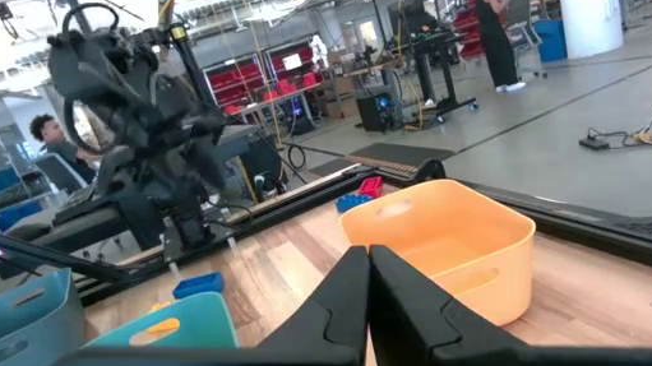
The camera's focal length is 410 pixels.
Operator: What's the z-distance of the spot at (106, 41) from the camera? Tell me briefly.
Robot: The depth is 525 mm.
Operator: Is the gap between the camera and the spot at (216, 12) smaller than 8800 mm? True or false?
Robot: True
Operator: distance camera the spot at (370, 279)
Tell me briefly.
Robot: Approximately 85 mm.
